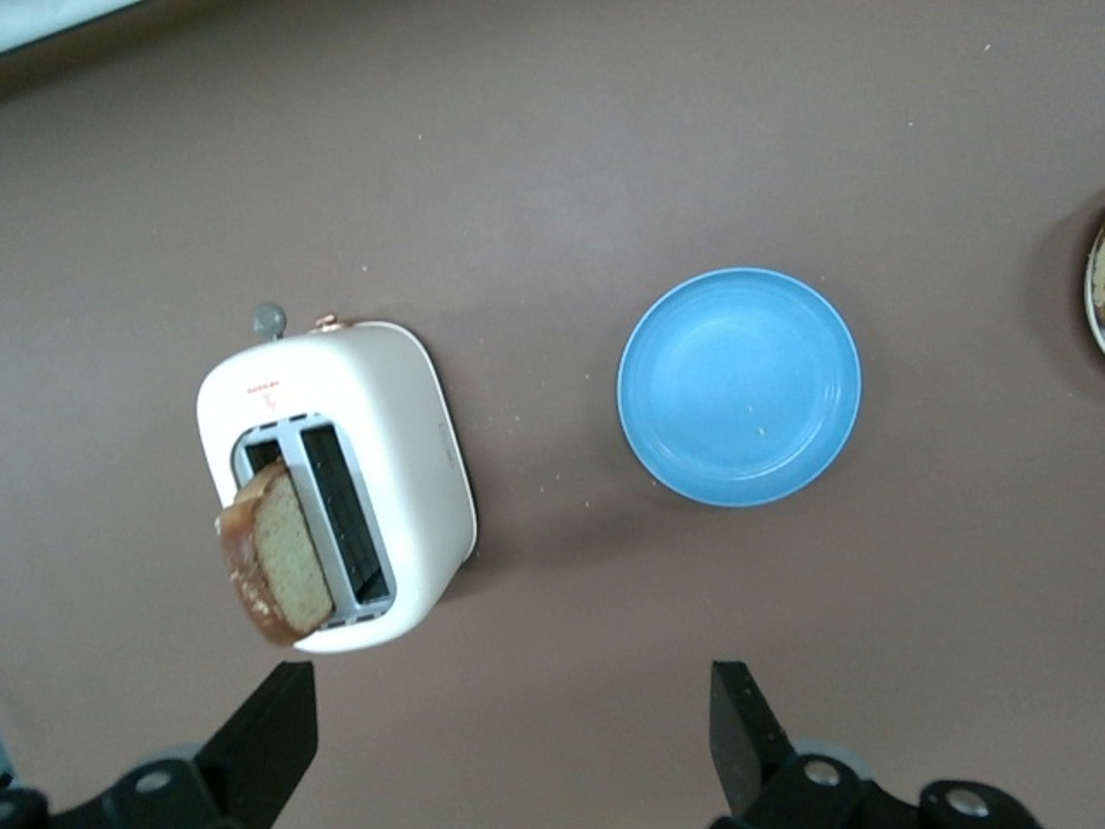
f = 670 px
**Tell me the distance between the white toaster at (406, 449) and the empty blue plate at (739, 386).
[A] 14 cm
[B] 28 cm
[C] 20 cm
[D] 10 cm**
B

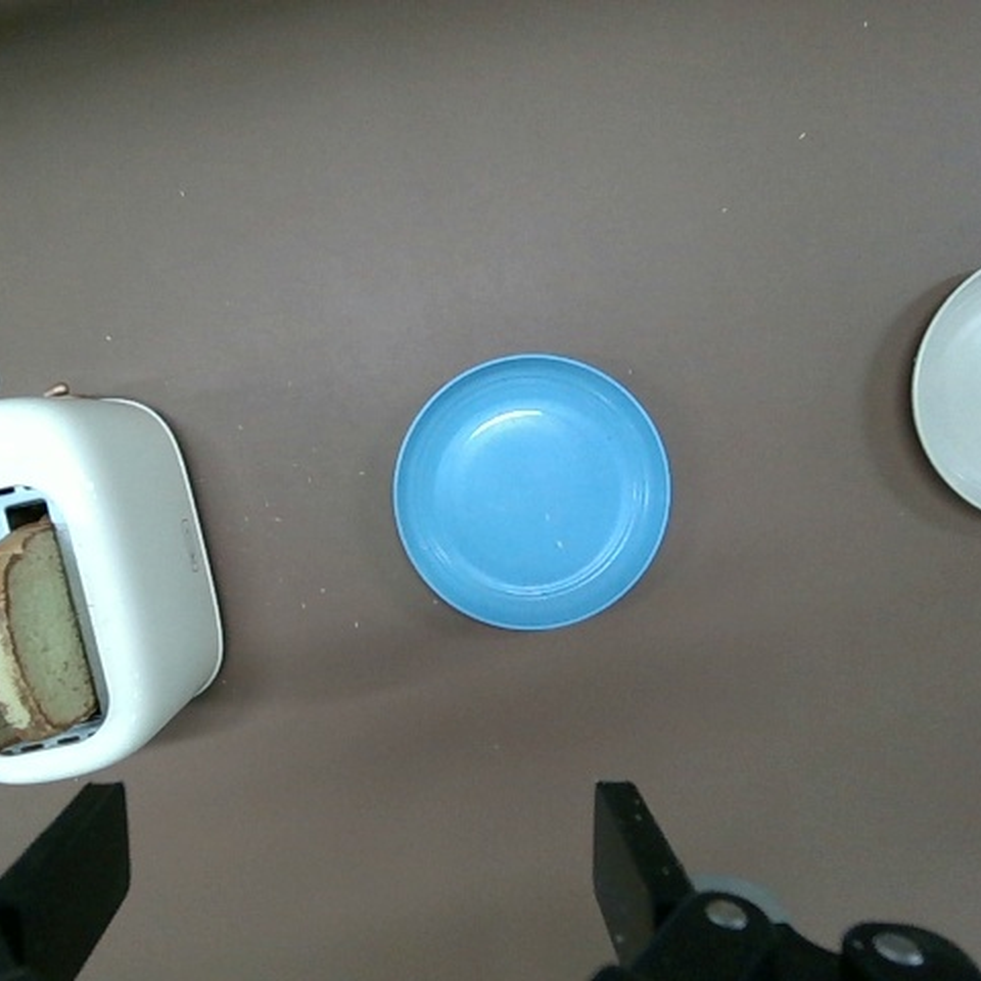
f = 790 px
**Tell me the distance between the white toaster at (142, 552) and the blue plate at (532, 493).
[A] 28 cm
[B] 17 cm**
A

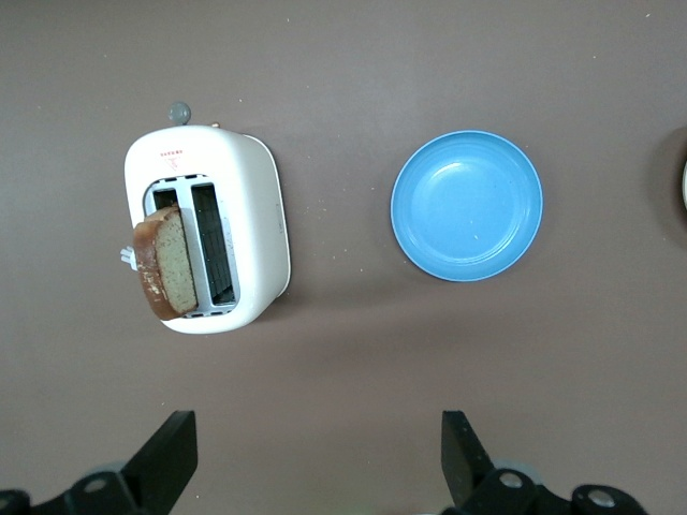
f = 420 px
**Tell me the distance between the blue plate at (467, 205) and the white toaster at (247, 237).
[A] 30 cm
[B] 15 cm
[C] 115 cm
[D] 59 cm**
A

